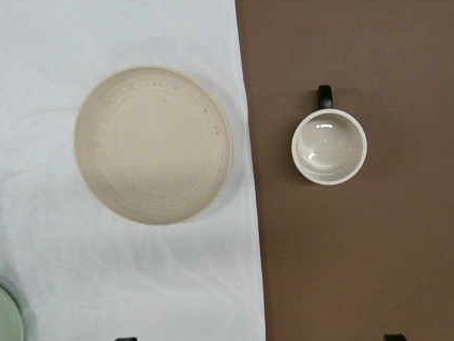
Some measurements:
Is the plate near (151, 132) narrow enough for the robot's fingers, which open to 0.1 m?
No.

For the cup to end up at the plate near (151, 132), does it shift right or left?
Left.

